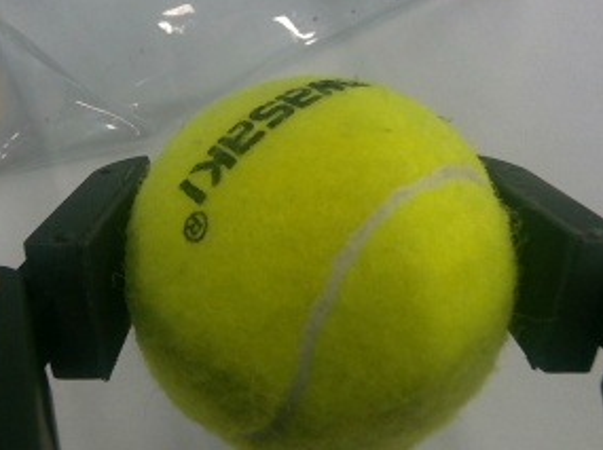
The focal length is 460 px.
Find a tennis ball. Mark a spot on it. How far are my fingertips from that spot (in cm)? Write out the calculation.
Where the fingertips would meet: pixel (308, 223), depth ≈ 11.2 cm
Tennis ball: pixel (320, 265), depth ≈ 6.2 cm
Ahead = object depth - fingertip depth = 6.2 - 11.2 = -5.0 cm
Right of the fingertips ≈ -0.2 cm
Down from the fingertips ≈ 0.3 cm
Straight-line distance = sqrt(ahead^2 + right^2 + down^2) = sqrt((-5.0)^2 + (-0.2)^2 + 0.3^2) = 5.0 cm
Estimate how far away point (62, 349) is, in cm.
7.5
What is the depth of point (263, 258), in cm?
6.4
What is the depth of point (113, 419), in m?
0.161
